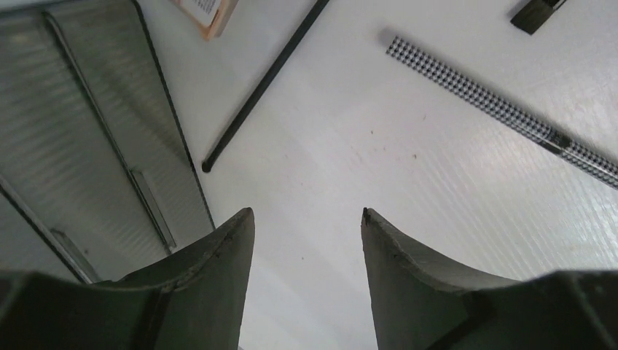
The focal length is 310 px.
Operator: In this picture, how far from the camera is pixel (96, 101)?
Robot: 6.3 in.
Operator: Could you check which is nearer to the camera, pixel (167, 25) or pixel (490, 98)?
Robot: Pixel (490, 98).
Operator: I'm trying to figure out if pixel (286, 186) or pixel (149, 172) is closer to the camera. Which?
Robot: Pixel (149, 172).
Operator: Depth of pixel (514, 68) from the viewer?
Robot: 5.5 in.
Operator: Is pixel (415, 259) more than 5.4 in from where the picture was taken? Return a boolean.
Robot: False
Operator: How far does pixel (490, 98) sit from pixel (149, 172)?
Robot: 7.8 in.
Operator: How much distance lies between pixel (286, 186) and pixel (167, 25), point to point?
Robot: 5.0 in.
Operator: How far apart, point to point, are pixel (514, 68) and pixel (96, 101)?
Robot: 8.0 in.
